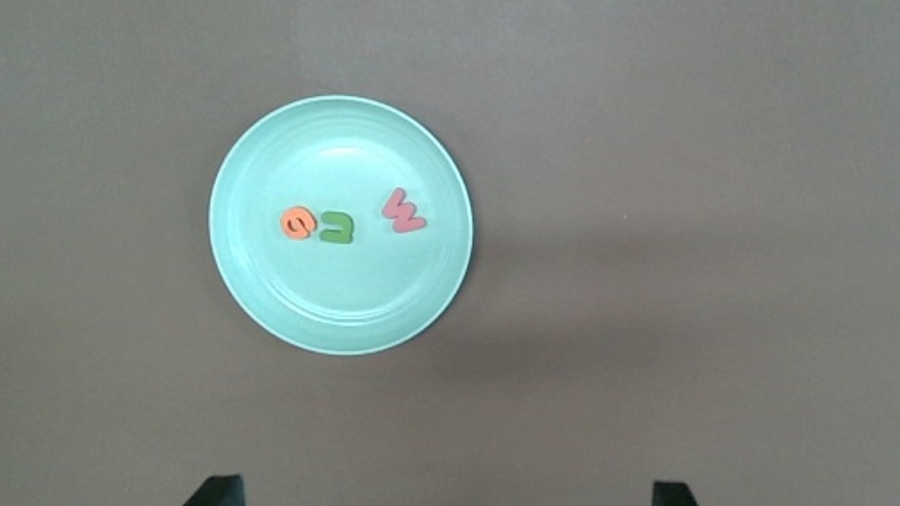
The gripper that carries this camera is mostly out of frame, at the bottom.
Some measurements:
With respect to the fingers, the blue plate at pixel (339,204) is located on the left.
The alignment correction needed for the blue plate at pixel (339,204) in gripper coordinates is 11 centimetres left and 5 centimetres up.
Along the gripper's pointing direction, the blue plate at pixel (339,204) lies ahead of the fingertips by 38 centimetres.
